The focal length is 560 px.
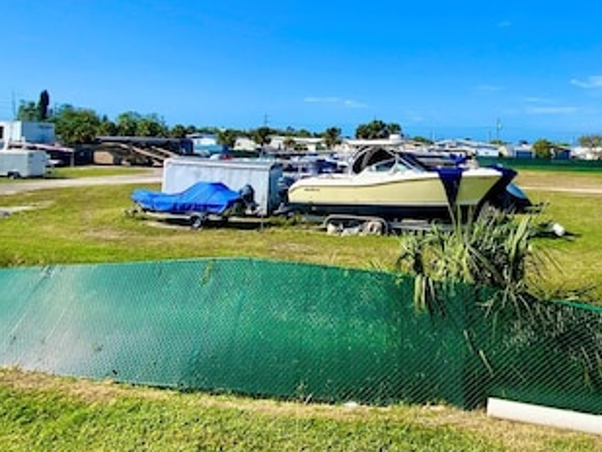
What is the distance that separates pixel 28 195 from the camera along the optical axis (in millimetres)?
24714

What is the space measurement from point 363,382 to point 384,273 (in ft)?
3.53

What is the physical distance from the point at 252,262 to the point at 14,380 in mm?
2690

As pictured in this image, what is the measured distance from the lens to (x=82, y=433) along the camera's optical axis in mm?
5431

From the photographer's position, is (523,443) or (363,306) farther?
(363,306)

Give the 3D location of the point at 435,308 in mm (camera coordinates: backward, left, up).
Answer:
(-5592, -1370, -803)

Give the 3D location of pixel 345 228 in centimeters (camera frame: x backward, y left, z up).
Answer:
(-1630, -140, -2)

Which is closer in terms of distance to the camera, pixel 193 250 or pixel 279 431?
pixel 279 431

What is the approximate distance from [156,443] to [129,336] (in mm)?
1666

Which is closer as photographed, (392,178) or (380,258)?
(380,258)

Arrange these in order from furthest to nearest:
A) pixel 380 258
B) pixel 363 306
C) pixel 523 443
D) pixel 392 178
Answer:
pixel 392 178, pixel 380 258, pixel 363 306, pixel 523 443

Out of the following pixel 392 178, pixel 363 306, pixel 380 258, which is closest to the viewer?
pixel 363 306

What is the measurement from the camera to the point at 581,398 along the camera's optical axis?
5229mm

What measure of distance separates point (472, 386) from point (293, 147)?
6530cm

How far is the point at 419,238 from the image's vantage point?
6.42 m

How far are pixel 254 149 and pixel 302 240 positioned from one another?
49.6m

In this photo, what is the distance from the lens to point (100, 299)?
6808 millimetres

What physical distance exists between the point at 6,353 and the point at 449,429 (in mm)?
4878

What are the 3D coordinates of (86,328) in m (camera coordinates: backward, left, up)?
(-6.78, 2.21, -1.03)

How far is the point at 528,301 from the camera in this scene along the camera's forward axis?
5336 mm

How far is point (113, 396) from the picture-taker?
6147 mm

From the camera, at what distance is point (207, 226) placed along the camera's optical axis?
1682cm

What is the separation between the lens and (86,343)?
674cm
